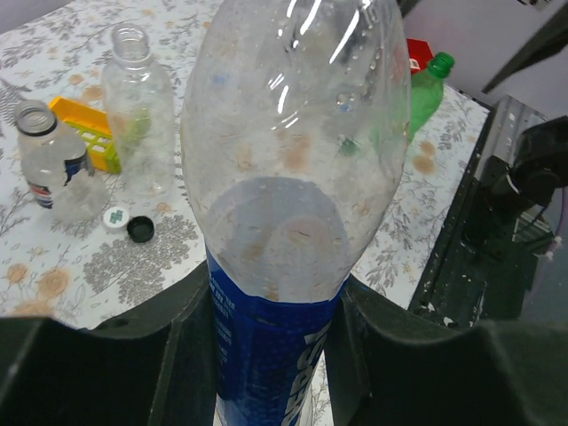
In a depth map from this camera where larger values mean farther, would the bottle at (137, 84) have a smaller value than the label at (271, 341)? -> No.
To widen the gap between the black cap at (140, 225) and the label at (271, 341) by nudging only the label at (271, 341), which side of the label at (271, 341) do you touch, left or right, in the camera's view? -> Left.
If a robot cleared objects in order of distance from the camera, nearest first, would the label at (271, 341) be cleared before the white cap at (115, 217)? -> Yes.
The white cap at (115, 217) would linger in the frame longest under a pan in which direction, right or left? -> Left.
If a hook dragged the black cap at (140, 225) horizontally until it lined up with the picture's centre, would it move left or right? -> Right.
Scanning the image from right to left, is the label at (271, 341) passed before the bottle at (137, 84)? -> Yes.
